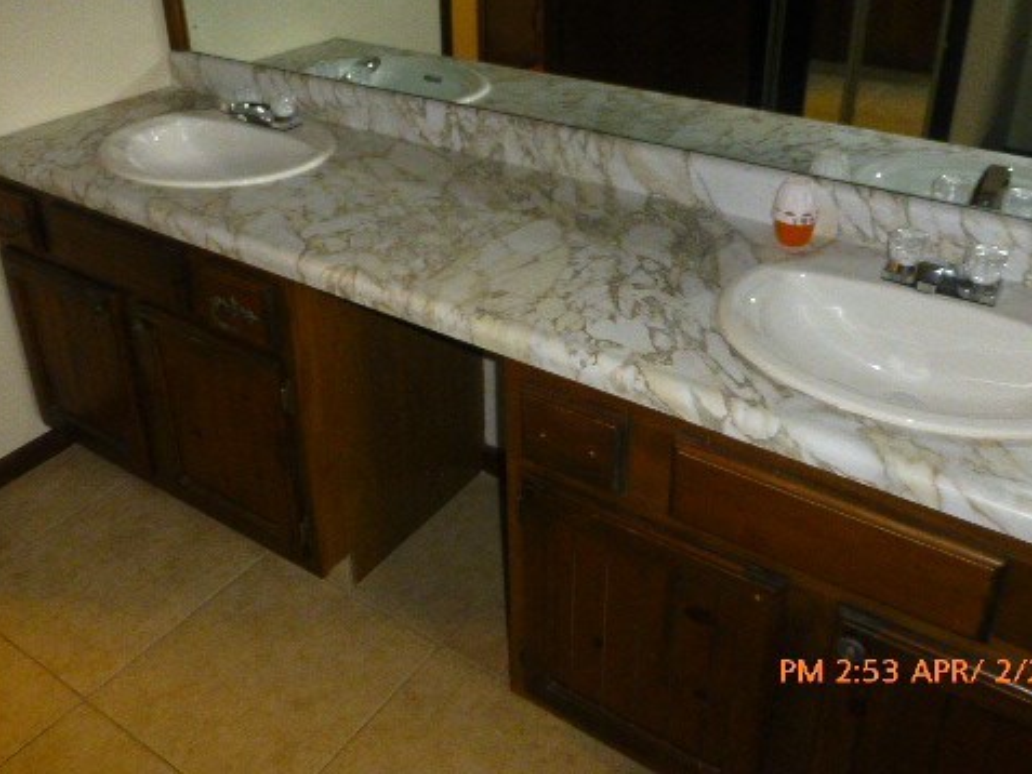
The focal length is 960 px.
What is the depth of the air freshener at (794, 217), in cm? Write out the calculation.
Edges: (795, 177), (795, 249)
True span ≈ 11.4 cm
Span in the image = 249 − 177 = 72 px
Distance = focal length × true span ÷ span in the image = 960 × 11.4 ÷ 72 = 152.0 cm
